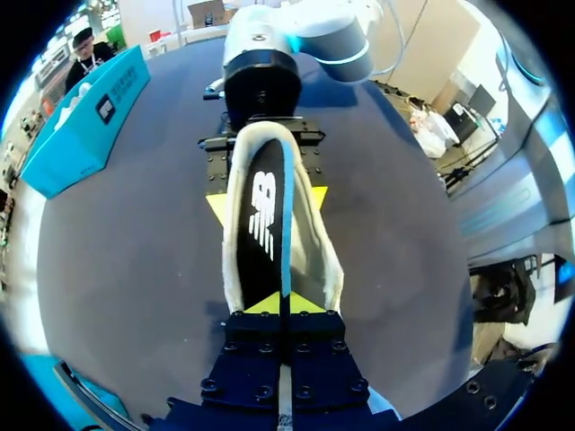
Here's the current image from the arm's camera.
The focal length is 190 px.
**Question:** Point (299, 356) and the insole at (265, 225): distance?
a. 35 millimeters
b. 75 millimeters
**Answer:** b. 75 millimeters

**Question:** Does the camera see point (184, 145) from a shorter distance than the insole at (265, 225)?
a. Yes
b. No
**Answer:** b. No

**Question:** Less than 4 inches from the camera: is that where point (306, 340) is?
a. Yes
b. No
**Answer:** a. Yes

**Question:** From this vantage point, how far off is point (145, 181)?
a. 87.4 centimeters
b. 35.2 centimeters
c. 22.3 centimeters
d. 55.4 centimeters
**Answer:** c. 22.3 centimeters

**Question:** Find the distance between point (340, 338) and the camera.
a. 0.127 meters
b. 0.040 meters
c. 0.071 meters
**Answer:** c. 0.071 meters

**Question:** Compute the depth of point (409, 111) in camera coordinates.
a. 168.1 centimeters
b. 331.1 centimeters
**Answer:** a. 168.1 centimeters

